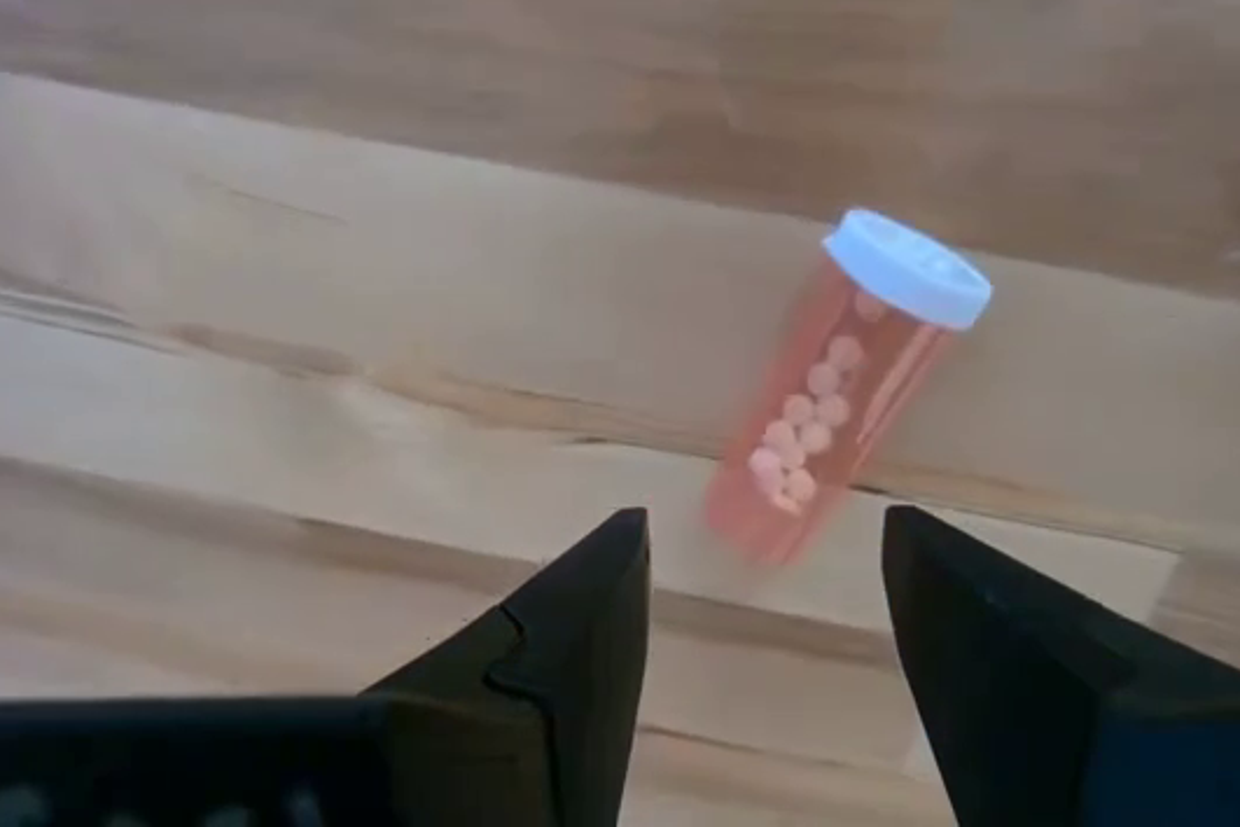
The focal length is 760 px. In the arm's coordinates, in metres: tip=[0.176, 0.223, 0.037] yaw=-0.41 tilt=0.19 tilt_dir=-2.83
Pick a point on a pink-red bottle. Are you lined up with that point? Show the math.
Pink-red bottle: at (844, 384)
Spot straight below the gripper: (795, 391)
Error right in the image ≈ 0.009 m
Error up in the image ≈ 0.002 m
Image right, in the arm's axes = (cos(yaw), sin(yaw)) = (cos(-0.41), sin(-0.41)) = (0.917, -0.399)
Image up, in the arm's axes = (-sin(yaw), cos(yaw)) = (0.399, 0.917)
Move = error right × image right + error up × image up = 0.009 × (0.917, -0.399) + 0.002 × (0.399, 0.917) = (0.009, -0.002) m
New position = tip + move = (0.176, 0.223) + (0.009, -0.002) = (0.185, 0.221) m
Length of the move = √(0.009² + (-0.002)²) = 0.009 m
Lined up (within 0.02 m)? 0.009 < 0.02, so yes
